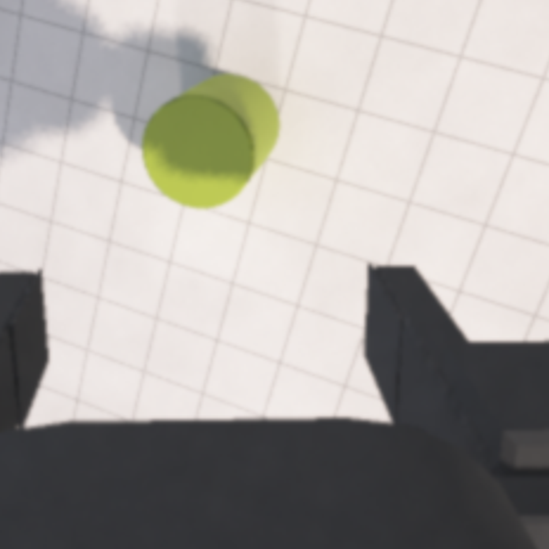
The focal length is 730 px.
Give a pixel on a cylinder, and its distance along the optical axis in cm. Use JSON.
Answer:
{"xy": [209, 140], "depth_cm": 19.3}

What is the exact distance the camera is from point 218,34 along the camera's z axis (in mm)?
221

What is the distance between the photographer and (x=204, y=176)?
0.197 metres

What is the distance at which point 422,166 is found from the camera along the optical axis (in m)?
0.227

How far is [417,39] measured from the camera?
212 millimetres
